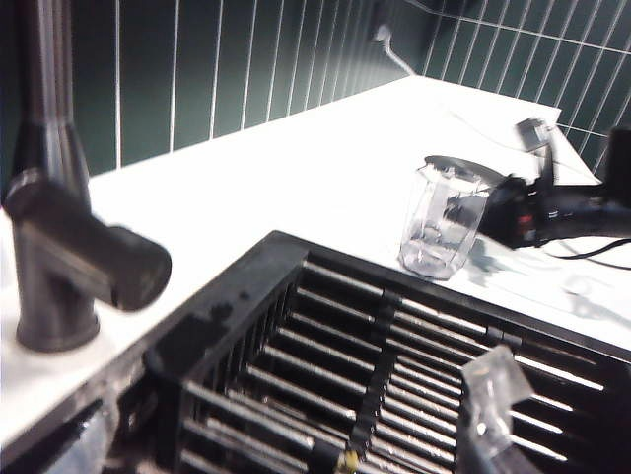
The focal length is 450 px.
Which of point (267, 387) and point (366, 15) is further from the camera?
point (366, 15)

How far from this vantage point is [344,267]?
1.491 feet

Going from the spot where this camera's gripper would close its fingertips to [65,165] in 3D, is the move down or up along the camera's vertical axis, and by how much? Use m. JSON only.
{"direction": "up", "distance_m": 0.077}

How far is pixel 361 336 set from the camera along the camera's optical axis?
0.454 meters

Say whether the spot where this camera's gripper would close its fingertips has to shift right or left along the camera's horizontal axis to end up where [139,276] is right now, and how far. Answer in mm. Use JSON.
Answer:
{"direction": "left", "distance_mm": 88}

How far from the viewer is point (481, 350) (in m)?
0.413

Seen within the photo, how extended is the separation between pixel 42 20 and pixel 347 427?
0.336m

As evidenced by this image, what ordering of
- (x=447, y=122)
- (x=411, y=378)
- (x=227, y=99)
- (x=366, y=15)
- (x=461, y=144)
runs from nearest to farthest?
(x=411, y=378) → (x=227, y=99) → (x=366, y=15) → (x=461, y=144) → (x=447, y=122)

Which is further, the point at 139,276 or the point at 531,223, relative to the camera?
the point at 531,223

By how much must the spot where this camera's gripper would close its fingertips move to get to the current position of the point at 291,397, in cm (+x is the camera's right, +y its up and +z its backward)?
(-1.9, -9.8, -28.7)

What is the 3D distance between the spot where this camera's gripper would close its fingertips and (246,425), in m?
0.208

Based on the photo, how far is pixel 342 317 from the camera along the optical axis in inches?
17.85

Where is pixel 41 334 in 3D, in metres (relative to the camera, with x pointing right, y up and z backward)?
(-0.174, -0.059, -0.278)

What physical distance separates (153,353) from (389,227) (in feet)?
1.156

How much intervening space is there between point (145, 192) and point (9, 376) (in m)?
0.217

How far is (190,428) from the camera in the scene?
0.972 ft

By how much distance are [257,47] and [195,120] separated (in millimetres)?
151

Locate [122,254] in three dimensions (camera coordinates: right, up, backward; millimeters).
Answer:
(-99, -8, -221)

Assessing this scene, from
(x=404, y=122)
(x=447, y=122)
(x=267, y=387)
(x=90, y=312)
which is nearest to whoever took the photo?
(x=90, y=312)

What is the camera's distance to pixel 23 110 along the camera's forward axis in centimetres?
23.0

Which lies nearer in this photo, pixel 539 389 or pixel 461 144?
pixel 539 389

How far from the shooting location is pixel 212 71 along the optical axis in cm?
50.6

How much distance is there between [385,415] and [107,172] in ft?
1.060

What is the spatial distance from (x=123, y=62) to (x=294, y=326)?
288mm

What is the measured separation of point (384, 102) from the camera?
1339mm

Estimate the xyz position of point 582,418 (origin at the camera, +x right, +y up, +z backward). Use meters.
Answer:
(0.225, -0.157, -0.392)

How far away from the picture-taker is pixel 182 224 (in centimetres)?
46.9
